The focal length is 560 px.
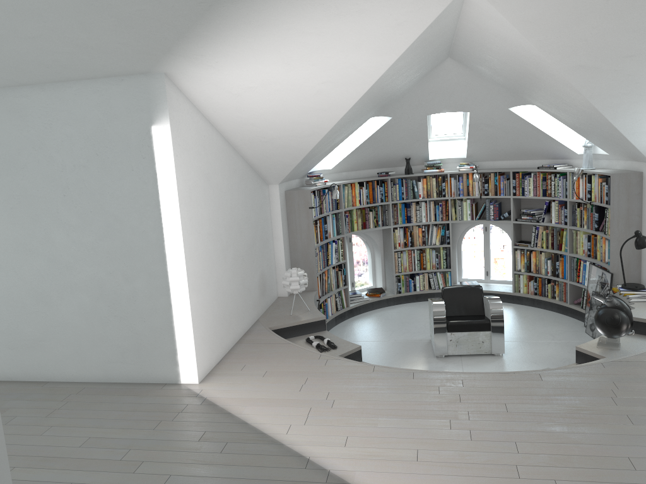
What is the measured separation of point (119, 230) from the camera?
471 centimetres

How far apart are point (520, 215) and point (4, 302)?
6.76 meters

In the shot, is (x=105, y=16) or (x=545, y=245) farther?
(x=545, y=245)

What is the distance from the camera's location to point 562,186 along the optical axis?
25.2ft

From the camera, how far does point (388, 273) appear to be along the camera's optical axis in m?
9.03

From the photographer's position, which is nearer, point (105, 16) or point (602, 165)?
point (105, 16)

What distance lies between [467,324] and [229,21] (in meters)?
4.50

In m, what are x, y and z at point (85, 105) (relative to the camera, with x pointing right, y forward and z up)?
(-1.95, 4.58, 0.98)

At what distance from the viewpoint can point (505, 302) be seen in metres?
8.64

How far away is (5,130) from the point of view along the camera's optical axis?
15.6ft

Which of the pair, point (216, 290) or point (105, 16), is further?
point (216, 290)

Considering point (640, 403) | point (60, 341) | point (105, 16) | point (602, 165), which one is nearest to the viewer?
point (105, 16)

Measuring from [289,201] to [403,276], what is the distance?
101 inches

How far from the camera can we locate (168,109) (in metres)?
4.46

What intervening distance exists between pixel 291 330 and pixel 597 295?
386 cm

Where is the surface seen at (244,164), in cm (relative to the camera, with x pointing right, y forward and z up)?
(-87, 622, 67)

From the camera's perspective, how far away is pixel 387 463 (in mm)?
3451

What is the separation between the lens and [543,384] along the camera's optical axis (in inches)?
171

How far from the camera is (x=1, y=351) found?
5.13 m

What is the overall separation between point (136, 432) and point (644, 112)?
5.02m

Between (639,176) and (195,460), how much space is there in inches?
228

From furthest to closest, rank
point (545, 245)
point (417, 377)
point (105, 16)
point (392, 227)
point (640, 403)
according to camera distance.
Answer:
1. point (392, 227)
2. point (545, 245)
3. point (417, 377)
4. point (640, 403)
5. point (105, 16)

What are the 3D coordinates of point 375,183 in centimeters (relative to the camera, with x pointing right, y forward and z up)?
(80, 857, 64)
